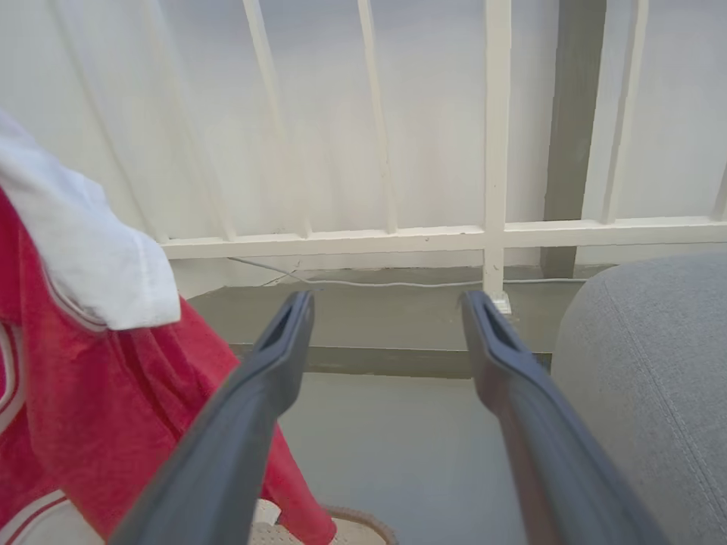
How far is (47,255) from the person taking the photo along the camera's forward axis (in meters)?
0.173

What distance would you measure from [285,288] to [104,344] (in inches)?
33.23

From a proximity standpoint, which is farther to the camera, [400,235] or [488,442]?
[400,235]

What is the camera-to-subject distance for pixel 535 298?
2.644ft

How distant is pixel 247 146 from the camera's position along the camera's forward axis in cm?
100.5

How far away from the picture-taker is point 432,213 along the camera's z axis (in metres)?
0.983

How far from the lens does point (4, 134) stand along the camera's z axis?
17.1 centimetres

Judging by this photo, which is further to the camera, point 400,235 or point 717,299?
point 400,235

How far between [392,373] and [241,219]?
66.7cm

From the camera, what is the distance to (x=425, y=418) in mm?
662

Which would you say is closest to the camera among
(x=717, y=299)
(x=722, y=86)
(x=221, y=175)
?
(x=717, y=299)

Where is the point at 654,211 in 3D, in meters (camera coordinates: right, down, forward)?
(0.675, -0.141, 0.823)

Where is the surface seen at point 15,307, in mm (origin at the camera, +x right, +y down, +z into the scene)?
(-176, 18, 186)

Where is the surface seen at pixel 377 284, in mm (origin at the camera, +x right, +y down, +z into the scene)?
(39, 31, 963)

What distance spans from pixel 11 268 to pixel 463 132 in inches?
34.00

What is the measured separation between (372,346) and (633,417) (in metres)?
0.506

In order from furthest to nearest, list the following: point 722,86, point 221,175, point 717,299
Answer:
1. point 221,175
2. point 722,86
3. point 717,299

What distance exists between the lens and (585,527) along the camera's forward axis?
0.166ft

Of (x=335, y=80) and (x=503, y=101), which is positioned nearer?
(x=503, y=101)

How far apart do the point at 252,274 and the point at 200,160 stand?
1.312ft

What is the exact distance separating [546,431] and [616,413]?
318mm

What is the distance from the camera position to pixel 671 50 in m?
0.675

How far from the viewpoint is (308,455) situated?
639 millimetres
